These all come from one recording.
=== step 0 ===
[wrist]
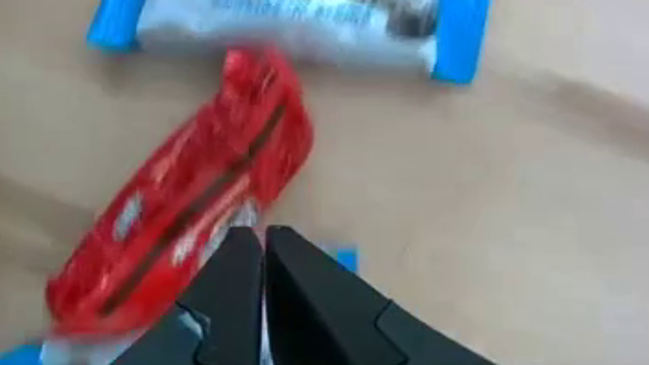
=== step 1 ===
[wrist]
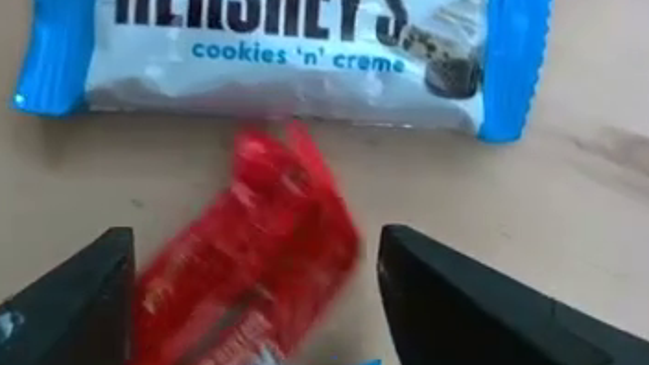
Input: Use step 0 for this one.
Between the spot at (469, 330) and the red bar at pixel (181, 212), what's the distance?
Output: 0.081 meters
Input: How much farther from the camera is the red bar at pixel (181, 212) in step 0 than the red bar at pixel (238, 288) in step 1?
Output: 0.025 meters
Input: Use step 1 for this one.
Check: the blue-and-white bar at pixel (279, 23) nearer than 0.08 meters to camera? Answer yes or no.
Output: no
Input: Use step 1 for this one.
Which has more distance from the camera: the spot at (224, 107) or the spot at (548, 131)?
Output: the spot at (548, 131)
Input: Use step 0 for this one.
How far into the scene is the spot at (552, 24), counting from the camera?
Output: 0.157 meters
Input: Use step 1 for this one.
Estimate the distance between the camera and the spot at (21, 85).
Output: 0.096 meters
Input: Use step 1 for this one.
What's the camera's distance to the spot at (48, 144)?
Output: 0.104 meters
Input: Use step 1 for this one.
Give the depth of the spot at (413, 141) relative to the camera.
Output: 0.121 meters
